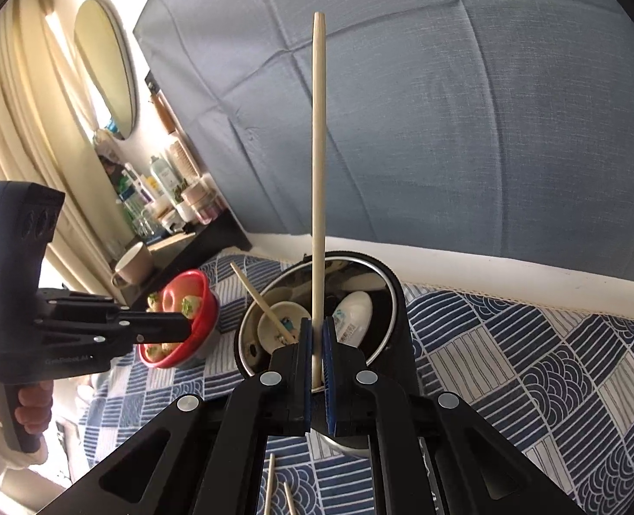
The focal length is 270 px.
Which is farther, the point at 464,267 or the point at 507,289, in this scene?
the point at 464,267

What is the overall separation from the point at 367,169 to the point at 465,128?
0.14m

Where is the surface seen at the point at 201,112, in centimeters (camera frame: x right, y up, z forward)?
(-22.1, 28.0, 42.4)

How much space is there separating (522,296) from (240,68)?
483 mm

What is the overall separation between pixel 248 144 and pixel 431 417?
45.6 cm

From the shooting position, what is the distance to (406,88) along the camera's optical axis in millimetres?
218

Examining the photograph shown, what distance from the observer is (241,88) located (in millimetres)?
332

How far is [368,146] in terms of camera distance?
0.30m

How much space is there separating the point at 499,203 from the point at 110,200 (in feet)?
4.13

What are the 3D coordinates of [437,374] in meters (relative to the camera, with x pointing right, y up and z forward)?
(0.124, -0.118, 0.235)

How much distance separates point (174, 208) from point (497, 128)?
2.631 ft

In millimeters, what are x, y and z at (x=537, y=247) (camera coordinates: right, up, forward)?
(267, 13, 240)

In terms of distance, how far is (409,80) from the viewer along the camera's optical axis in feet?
0.69

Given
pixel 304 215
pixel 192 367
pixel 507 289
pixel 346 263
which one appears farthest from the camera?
pixel 304 215

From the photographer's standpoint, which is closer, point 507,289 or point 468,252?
point 507,289

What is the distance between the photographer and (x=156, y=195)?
0.73 meters

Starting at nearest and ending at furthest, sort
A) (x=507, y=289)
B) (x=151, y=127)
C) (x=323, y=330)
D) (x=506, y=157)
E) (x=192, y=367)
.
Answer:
1. (x=323, y=330)
2. (x=506, y=157)
3. (x=507, y=289)
4. (x=192, y=367)
5. (x=151, y=127)

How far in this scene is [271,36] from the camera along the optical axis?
243 mm

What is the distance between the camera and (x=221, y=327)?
0.41 metres

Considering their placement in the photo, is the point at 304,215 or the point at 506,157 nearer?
the point at 506,157

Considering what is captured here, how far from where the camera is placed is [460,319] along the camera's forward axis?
0.870ft

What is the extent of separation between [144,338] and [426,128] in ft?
1.01

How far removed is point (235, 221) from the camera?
0.66 meters
